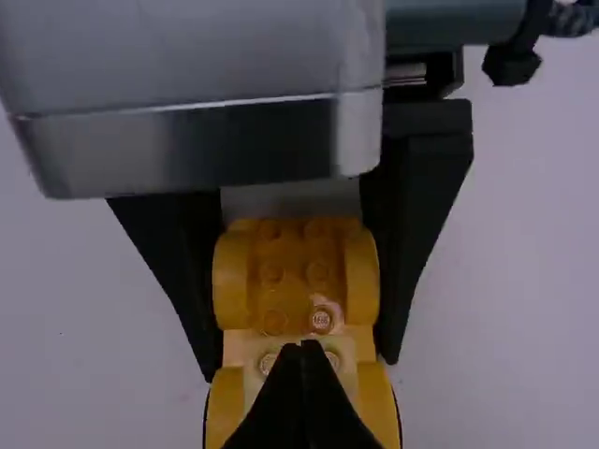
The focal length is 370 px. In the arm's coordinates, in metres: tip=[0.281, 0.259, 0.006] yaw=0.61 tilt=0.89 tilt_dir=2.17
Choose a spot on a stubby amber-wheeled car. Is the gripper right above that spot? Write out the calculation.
Stubby amber-wheeled car: pixel (295, 295)
Going straight down, the gripper lands at: (303, 374)
Error right in the image ≈ -0.002 m
Error up in the image ≈ 0.021 m
Image right, in the arm's axes = (cos(yaw), sin(yaw)) = (cos(0.61), sin(0.61)) = (0.820, 0.573)
Image up, in the arm's axes = (-sin(yaw), cos(yaw)) = (-0.573, 0.820)
Move = error right * image right + error up * image up = -0.002 * (0.820, 0.573) + 0.021 * (-0.573, 0.820) = (-0.014, 0.016) m
Target = tip + move = (0.281, 0.259) + (-0.014, 0.016) = (0.267, 0.275) m
Distance to move = sqrt((-0.014)^2 + 0.016^2) = 0.021 m
Lined up (within 0.02 m)? 0.021 >= 0.02, so no
